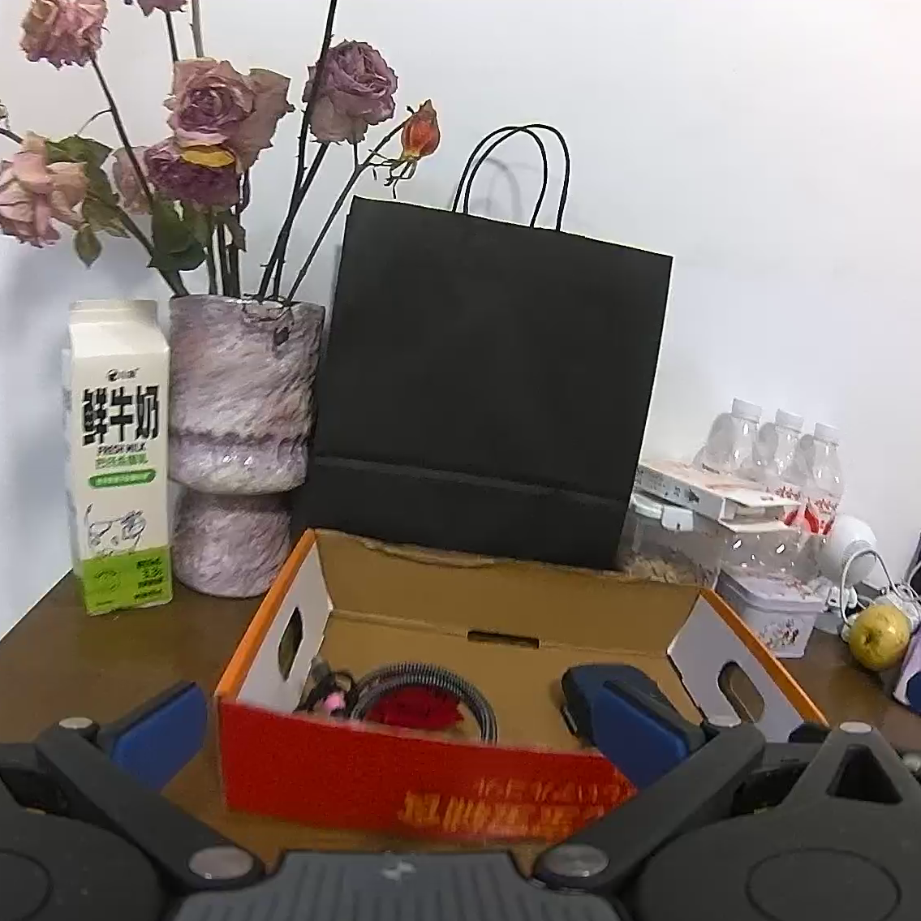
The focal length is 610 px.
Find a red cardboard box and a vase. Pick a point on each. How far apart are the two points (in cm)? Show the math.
Red cardboard box: pixel (505, 624), depth ≈ 47.0 cm
Vase: pixel (243, 360), depth ≈ 40.4 cm
Gap across the image ≈ 27.3 cm
Depth gap = 47.0 - 40.4 = 6.6 cm
Distance = √(gap across the image² + depth gap²) = √(27.3² + 6.6²) = 28.1 cm
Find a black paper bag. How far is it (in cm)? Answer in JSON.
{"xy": [486, 371], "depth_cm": 43.0}
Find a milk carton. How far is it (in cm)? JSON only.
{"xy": [117, 360], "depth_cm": 36.8}
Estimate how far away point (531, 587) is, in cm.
45.7
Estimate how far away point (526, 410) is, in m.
0.438
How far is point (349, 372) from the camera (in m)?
0.428
